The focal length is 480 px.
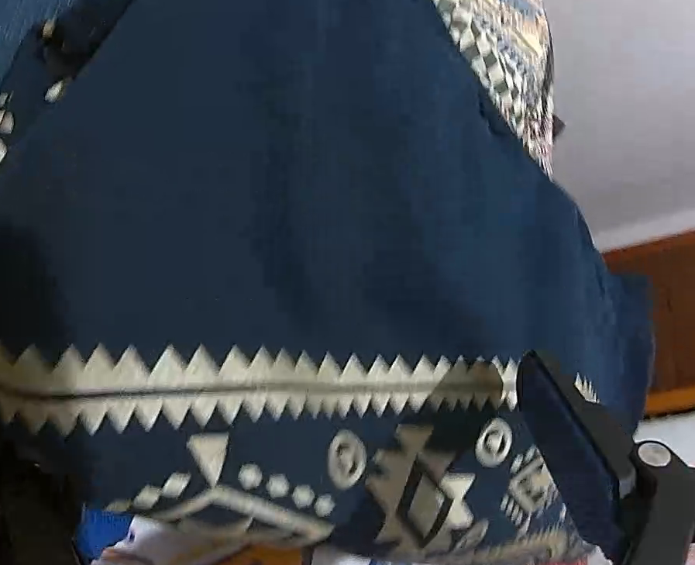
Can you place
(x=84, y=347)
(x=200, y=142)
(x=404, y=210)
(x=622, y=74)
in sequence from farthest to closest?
(x=622, y=74) → (x=404, y=210) → (x=200, y=142) → (x=84, y=347)

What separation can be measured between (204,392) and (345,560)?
0.073 meters

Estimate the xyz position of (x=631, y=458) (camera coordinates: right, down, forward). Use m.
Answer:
(0.051, 0.033, 0.070)

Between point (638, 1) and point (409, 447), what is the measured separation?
4.934 ft

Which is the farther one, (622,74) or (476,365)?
(622,74)

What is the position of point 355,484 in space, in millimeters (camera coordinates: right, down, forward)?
(2, 44, 96)

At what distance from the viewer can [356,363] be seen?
3.89 inches

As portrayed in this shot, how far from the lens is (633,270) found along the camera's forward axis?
6.217 feet

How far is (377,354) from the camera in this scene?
102 millimetres

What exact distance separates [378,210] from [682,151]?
1968mm

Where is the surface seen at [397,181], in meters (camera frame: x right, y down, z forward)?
(0.012, -0.024, 0.112)

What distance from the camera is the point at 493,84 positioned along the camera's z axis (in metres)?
0.327

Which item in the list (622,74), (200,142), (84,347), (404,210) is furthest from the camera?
(622,74)

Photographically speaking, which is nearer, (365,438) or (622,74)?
(365,438)

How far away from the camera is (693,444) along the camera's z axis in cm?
97.6

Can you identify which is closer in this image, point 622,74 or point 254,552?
point 254,552

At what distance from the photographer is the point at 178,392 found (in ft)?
0.240

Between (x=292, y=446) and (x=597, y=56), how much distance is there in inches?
62.52

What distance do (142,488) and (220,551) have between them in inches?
1.62

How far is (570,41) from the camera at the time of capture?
3.995ft

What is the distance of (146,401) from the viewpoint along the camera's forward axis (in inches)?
2.71

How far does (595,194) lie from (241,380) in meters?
2.089

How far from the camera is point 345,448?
95mm
